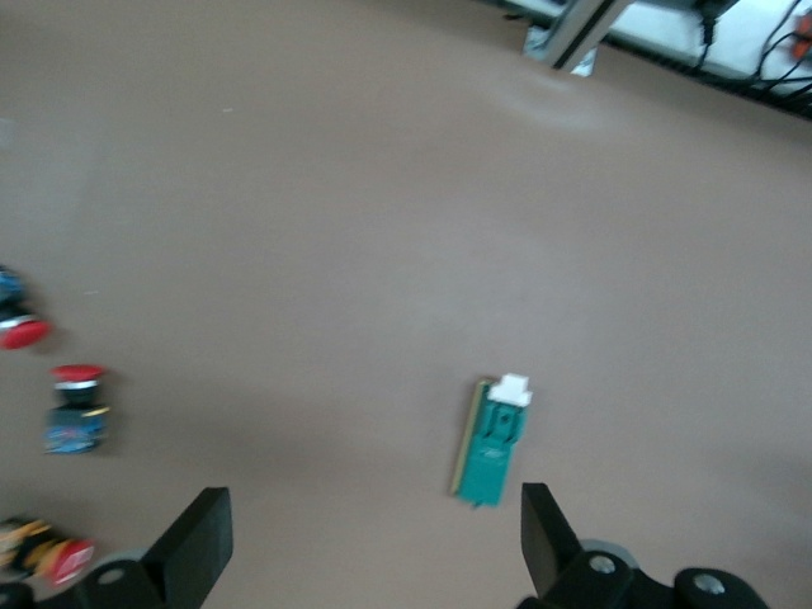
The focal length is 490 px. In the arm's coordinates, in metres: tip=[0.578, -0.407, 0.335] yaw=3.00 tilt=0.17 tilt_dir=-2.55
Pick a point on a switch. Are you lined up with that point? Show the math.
Switch: at (492, 439)
Where the gripper would land: (358, 380)
Error right in the picture ≈ 0.130 m
Error up in the picture ≈ -0.060 m
Picture right, in the arm's axes = (cos(yaw), sin(yaw)) = (cos(3.00), sin(3.00)) = (-0.990, 0.141)
Picture up, in the arm's axes = (-sin(yaw), cos(yaw)) = (-0.141, -0.990)
Move = error right · picture right + error up · picture up = 0.130 · (-0.990, 0.141) + (-0.060) · (-0.141, -0.990) = (-0.120, 0.078) m
Goal = tip + move = (0.578, -0.407) + (-0.120, 0.078) = (0.458, -0.329) m
Length of the move = √((-0.120)² + 0.078²) = 0.143 m
Lined up (within 0.02 m)? 0.143 ≥ 0.02, so no
